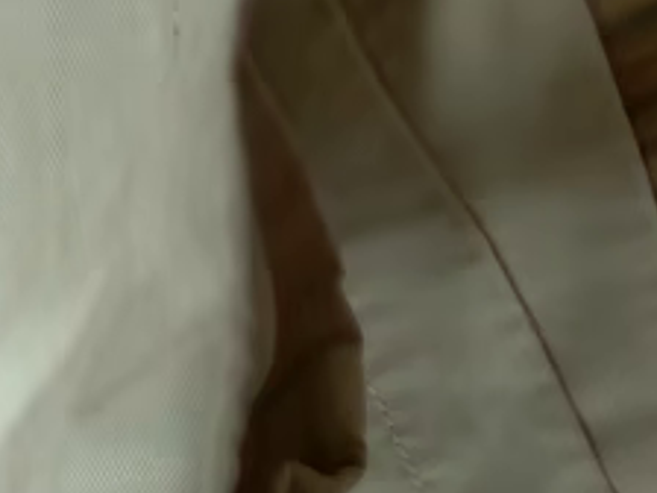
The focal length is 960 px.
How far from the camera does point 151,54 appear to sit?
0.422 feet

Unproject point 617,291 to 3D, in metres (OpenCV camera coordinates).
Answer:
(0.037, 0.006, 0.126)

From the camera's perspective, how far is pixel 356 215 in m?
0.130

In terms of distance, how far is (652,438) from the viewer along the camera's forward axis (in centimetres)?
13.0

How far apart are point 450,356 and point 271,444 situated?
28mm

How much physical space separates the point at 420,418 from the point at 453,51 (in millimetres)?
50

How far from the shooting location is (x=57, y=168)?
136 millimetres

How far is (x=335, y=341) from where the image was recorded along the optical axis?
0.438ft

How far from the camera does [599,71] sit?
119 mm

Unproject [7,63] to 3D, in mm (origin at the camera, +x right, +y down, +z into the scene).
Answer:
(-47, -27, 134)

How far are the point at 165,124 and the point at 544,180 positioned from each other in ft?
0.167

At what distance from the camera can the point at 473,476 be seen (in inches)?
5.29

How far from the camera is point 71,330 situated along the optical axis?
0.141 metres

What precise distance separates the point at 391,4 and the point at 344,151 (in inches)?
0.78

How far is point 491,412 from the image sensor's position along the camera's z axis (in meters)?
0.132

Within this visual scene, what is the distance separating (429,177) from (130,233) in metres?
0.043

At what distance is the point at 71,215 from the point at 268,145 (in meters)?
0.032

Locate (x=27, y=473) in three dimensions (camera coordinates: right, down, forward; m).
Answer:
(-0.048, 0.037, 0.150)
